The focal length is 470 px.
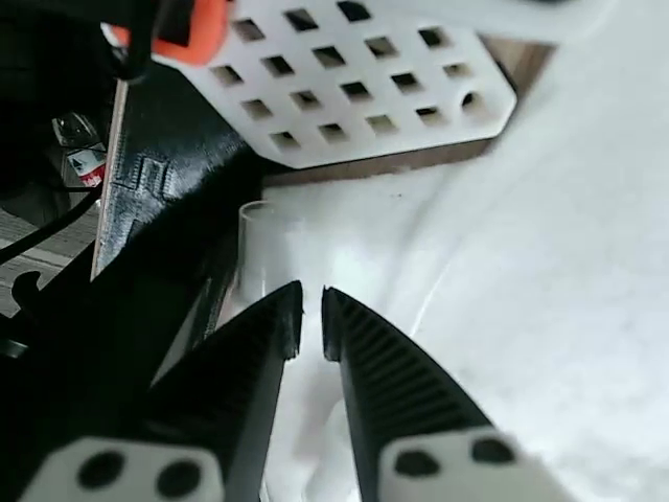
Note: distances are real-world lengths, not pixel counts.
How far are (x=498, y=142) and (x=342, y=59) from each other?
0.05 m

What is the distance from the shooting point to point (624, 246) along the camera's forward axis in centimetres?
13.8

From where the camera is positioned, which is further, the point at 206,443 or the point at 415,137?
the point at 415,137

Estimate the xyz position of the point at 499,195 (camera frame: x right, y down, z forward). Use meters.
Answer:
(0.044, -0.016, 0.136)

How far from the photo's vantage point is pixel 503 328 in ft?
0.49

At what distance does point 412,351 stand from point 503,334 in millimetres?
56

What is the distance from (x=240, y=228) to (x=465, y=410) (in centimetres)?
8.8

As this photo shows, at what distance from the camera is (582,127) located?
12.7cm

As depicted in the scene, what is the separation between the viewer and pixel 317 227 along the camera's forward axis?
151 millimetres

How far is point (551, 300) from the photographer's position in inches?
5.75

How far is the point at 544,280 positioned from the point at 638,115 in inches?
2.03

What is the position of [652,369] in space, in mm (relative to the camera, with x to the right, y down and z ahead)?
(97, 37, 150)

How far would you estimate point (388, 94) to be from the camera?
119mm

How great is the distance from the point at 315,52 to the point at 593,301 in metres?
0.11

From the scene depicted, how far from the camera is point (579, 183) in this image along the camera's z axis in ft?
0.43

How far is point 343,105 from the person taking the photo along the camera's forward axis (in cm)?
12.1

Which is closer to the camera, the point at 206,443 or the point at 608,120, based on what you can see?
the point at 206,443

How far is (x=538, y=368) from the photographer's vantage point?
0.15m

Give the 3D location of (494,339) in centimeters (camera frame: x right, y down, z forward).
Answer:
(4.8, 2.8, 15.3)
